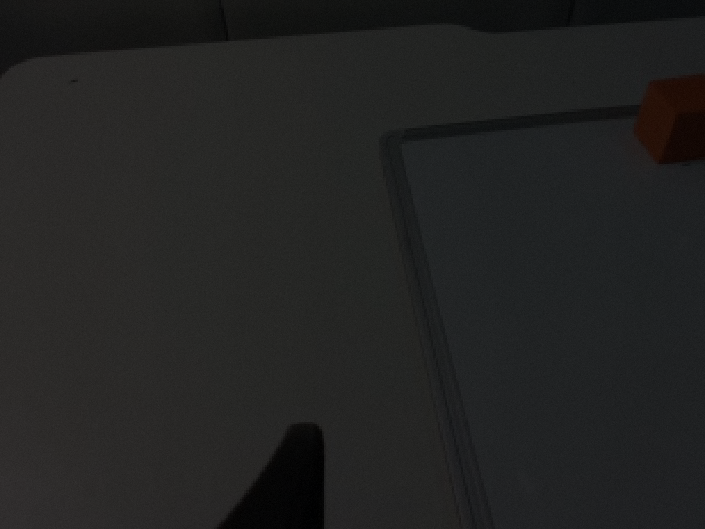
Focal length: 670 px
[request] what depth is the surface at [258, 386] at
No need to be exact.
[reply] 444 millimetres.
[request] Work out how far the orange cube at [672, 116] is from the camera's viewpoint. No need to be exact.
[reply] 533 millimetres.
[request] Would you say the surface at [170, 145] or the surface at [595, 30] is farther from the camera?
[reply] The surface at [595, 30].
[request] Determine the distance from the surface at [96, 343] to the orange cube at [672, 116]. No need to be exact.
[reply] 464 millimetres.
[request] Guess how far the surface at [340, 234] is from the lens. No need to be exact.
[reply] 536 millimetres.
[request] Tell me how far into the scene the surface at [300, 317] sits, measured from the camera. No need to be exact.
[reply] 481 millimetres.
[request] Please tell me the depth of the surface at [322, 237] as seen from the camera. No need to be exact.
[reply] 535 millimetres.
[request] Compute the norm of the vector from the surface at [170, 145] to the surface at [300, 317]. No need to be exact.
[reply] 244 millimetres.
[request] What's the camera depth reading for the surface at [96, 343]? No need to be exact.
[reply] 470 millimetres.
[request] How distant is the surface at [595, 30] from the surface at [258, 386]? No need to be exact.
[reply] 547 millimetres.
